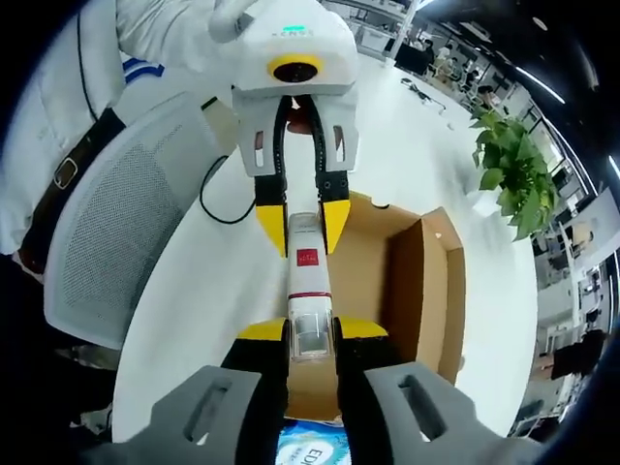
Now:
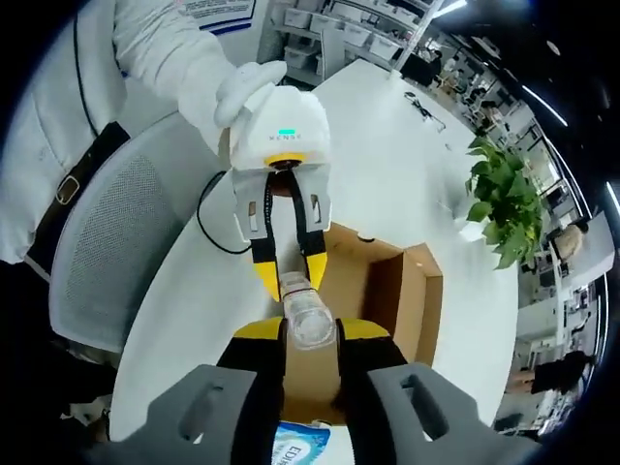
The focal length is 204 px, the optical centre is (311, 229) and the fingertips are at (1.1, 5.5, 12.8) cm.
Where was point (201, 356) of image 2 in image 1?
[205, 351]
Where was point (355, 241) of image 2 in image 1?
[369, 209]
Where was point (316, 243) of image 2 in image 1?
[337, 187]
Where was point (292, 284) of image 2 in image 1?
[303, 239]
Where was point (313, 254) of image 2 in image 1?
[332, 200]
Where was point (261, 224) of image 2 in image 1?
[268, 158]
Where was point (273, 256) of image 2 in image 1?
[281, 199]
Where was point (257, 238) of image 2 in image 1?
[263, 175]
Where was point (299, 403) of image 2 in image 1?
[318, 400]
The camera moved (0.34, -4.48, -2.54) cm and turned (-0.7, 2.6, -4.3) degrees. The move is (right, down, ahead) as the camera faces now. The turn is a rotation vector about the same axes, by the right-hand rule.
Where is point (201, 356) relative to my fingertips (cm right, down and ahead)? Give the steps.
Match in image 1: (205, 351)
Lens distortion: too large to triangulate
Depth by eye ≈ 24.5 cm
Right of the camera ≈ -17.4 cm
Down from the camera ≈ 20.3 cm
From the fingertips = (right, down, depth) − fingertips = (-17.4, 20.3, 24.5) − (1.1, 5.5, 12.8) = (-18.5, 14.8, 11.7) cm
Between the fingers? no
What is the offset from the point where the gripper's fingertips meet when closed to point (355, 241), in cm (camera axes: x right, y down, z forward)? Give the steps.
Match in image 1: (369, 209)
Lens distortion: small
Corrected for the turn = (369, 209) rotated by (0.7, -2.6, 4.3) degrees = (361, 211)
Shift in y = 211 − 241 = -30 px
Pixels from centre = 211 − 229 = -18 px
Depth = (focal length × move down − pixels from centre × move ahead) / shift = (204 × (-4.48) − (-18) × (-2.54)) / (-30) = (-913.92 − 45.72) / (-30) = -959.64 / (-30) = 32.0 cm
Right of the camera ≈ 7.0 cm
Down from the camera ≈ 2.0 cm
From the fingertips = (right, down, depth) − fingertips = (7.0, 2.0, 32.0) − (1.1, 5.5, 12.8) = (5.9, -3.5, 19.2) cm
Between the fingers? no
